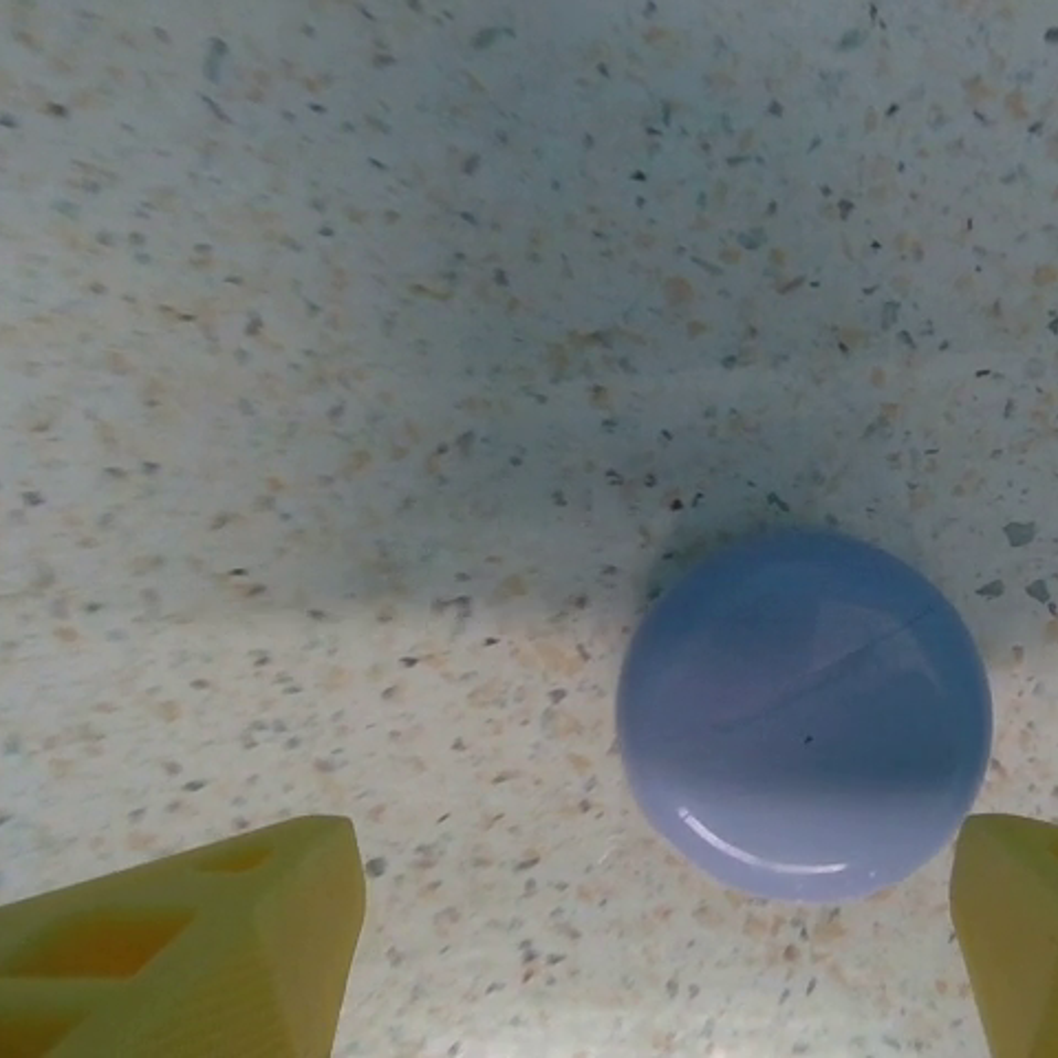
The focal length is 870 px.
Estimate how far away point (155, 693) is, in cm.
13.6
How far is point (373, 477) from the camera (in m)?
0.131
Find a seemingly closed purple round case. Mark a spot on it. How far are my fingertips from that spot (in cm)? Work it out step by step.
Where the fingertips would meet: at (655, 858), depth ≈ 9.3 cm
Seemingly closed purple round case: at (805, 710), depth ≈ 10.8 cm
Ahead = object depth − fingertip depth = 10.8 − 9.3 = 1.5 cm
Right of the fingertips ≈ 1.9 cm
Down from the fingertips ≈ -1.3 cm
Distance = √(ahead² + right² + down²) = √(1.5² + 1.9² + (-1.3)²) = 2.7 cm
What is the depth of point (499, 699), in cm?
13.2
